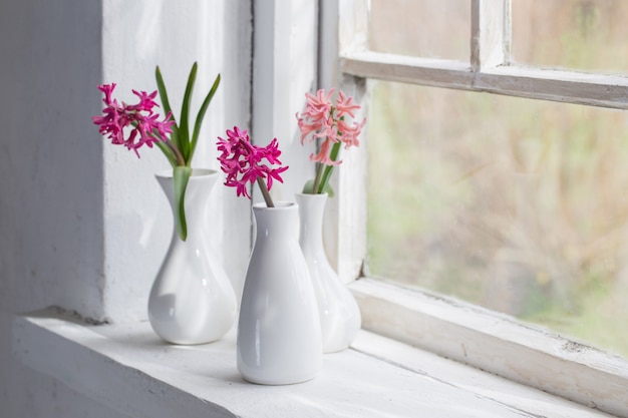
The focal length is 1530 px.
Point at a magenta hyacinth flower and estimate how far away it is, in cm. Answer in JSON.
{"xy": [132, 120], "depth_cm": 148.2}
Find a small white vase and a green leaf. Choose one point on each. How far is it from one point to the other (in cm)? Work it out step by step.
Small white vase: pixel (279, 304), depth: about 144.5 cm
Green leaf: pixel (186, 115), depth: about 154.1 cm
Offset across the image: about 20.8 cm
Depth offset = 154.1 - 144.5 = 9.6 cm
Total distance = sqrt(offset across the image^2 + depth offset^2) = sqrt(20.8^2 + 9.6^2) = 22.9 cm
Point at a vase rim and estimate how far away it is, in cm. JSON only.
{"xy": [194, 172], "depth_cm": 157.7}
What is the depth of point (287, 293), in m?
1.447
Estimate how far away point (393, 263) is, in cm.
164.9
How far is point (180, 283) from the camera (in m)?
1.549
